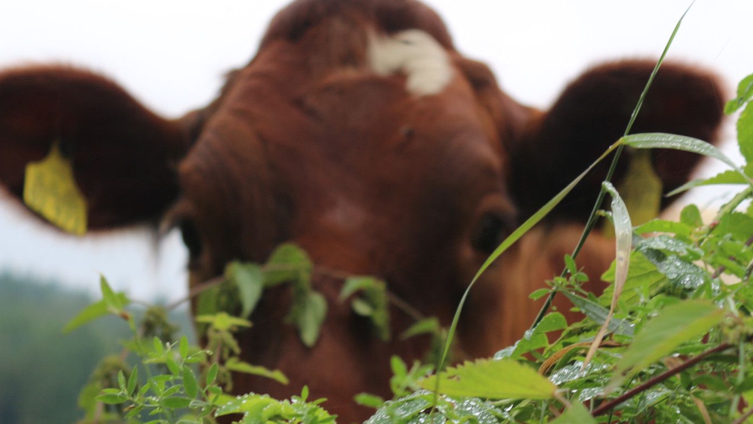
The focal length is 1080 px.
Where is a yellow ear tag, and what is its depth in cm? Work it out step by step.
Location: (55, 192)
Edges: (38, 160), (77, 236)
Span in pixels = sqrt((77 - 38)^2 + (236 - 160)^2) = 85 px
Real span: about 6.7 cm
Distance = focal length * real span / span in pixels = 1080 * 6.7 / 85 = 85.1 cm
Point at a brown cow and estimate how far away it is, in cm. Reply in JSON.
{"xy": [346, 173], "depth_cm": 69.4}
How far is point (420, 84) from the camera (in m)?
0.74
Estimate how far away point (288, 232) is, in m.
0.68
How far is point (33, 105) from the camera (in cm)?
84.4
